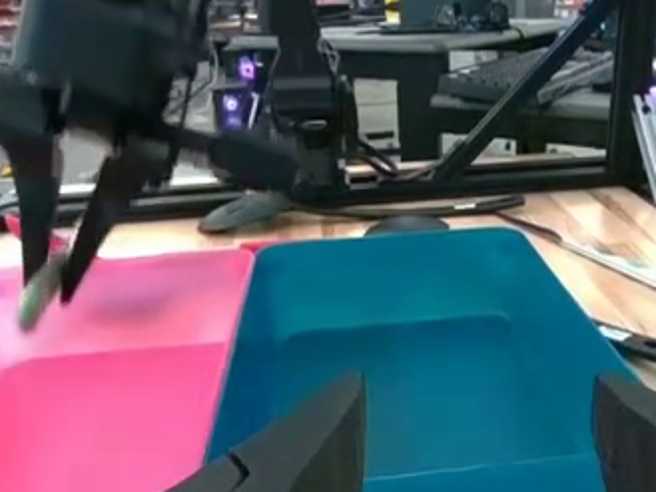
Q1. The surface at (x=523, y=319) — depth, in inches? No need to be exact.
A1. Approx. 18 in

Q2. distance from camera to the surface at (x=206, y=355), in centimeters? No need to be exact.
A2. Approx. 48 cm

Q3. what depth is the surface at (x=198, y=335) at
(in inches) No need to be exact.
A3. Approx. 20 in

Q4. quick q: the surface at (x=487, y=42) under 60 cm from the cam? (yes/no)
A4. No

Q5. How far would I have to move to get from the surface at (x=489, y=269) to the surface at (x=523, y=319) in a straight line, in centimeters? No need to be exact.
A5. Approx. 5 cm

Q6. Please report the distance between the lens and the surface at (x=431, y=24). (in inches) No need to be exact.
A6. Approx. 57 in

